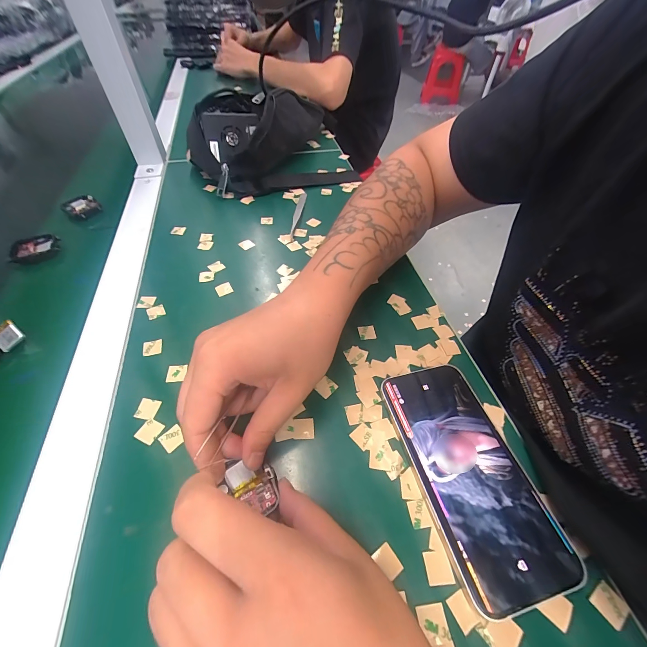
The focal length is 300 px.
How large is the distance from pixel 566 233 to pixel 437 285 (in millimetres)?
1245

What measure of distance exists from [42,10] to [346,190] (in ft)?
5.687

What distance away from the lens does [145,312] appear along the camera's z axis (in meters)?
0.287

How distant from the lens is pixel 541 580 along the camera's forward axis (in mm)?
166

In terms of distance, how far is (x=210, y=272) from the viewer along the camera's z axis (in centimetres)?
32.5

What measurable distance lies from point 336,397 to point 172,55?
1540 mm

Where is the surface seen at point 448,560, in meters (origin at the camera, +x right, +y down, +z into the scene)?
(0.072, 0.138, 0.176)

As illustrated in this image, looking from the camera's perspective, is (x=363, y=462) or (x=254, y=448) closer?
(x=254, y=448)

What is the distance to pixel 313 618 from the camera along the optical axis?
4.19 inches

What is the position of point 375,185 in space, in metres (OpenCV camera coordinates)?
(0.049, -0.132, 0.283)

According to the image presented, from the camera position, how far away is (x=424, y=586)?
0.557 feet

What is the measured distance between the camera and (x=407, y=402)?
0.755ft

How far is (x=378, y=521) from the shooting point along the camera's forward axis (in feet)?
0.620

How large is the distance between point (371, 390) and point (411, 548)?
103 mm

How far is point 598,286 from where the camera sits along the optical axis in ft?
0.604

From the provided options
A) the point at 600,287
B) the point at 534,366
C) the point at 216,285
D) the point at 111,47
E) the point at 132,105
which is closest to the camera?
the point at 600,287

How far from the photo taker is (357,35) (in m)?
0.707

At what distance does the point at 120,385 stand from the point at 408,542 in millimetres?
238

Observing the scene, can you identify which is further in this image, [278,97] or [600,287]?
[278,97]

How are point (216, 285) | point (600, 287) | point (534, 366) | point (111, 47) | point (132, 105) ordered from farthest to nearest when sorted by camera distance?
point (132, 105), point (111, 47), point (216, 285), point (534, 366), point (600, 287)

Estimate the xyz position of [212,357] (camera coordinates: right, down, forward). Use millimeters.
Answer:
(-62, 18, 164)

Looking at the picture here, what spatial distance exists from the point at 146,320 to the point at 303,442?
18.9cm

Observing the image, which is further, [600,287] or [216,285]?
[216,285]
